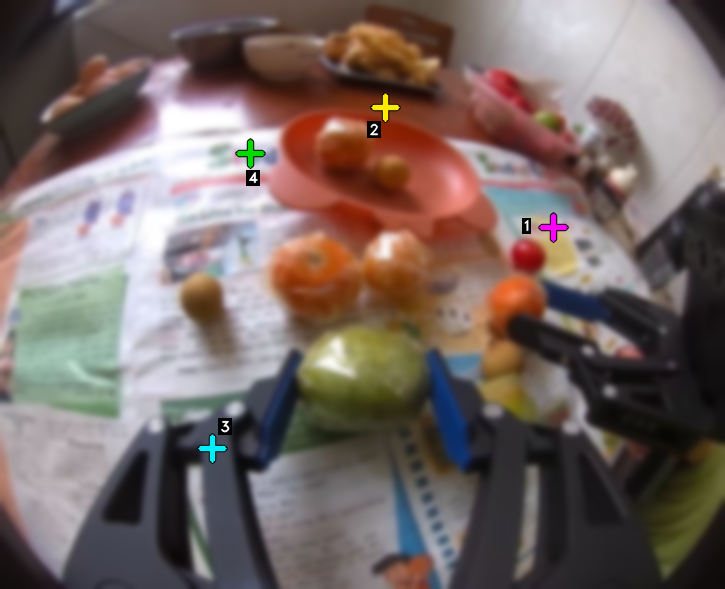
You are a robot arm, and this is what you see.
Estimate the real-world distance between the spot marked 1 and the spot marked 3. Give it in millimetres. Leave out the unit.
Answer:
341
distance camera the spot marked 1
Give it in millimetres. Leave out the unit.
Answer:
255
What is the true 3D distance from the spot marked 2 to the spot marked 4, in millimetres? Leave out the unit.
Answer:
204
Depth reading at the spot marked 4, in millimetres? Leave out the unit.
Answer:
184
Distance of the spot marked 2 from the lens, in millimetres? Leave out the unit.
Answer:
297
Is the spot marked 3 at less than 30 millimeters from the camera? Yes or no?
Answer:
No
